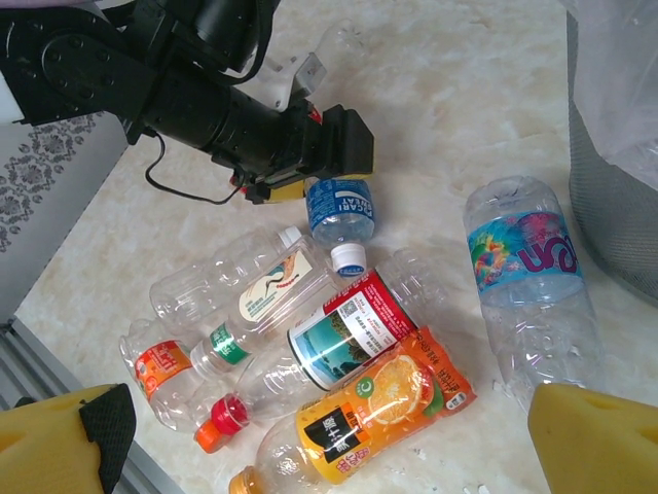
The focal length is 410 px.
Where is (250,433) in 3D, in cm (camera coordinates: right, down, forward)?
(-7.3, 16.9, 37.4)

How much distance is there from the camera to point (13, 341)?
1.971 ft

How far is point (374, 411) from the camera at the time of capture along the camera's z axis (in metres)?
0.279

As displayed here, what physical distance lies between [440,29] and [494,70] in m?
0.104

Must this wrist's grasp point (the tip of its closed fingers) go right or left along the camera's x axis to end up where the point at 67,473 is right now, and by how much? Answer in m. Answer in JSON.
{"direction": "left", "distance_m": 0.048}

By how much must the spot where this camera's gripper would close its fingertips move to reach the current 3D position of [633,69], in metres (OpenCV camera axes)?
(0.087, -0.087, 0.021)

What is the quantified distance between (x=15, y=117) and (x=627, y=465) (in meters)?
0.286

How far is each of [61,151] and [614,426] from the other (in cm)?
80.0

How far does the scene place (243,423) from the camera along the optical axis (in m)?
0.348

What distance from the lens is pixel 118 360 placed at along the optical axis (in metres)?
0.485

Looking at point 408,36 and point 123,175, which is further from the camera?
point 123,175

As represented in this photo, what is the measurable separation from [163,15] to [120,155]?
594mm

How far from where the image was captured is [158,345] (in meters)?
0.401

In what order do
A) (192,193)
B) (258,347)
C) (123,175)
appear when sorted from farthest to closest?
1. (123,175)
2. (192,193)
3. (258,347)

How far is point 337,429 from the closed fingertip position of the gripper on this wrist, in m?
0.210

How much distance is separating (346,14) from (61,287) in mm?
581

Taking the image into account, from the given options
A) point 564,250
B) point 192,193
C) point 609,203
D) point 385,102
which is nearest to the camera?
point 609,203

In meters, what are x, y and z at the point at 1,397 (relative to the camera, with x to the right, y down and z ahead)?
(-0.450, 0.201, 0.550)

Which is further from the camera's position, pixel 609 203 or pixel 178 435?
pixel 178 435

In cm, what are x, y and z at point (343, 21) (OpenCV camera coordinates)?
(2.1, -32.9, 57.5)

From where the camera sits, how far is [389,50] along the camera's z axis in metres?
0.509

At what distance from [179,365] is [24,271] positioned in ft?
1.544

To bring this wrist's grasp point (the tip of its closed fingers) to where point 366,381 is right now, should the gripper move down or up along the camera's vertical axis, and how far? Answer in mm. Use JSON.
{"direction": "down", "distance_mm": 58}

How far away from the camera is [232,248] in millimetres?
477

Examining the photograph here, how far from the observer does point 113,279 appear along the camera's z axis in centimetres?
55.3

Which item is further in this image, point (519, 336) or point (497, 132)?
point (497, 132)

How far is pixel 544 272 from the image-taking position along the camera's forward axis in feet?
0.851
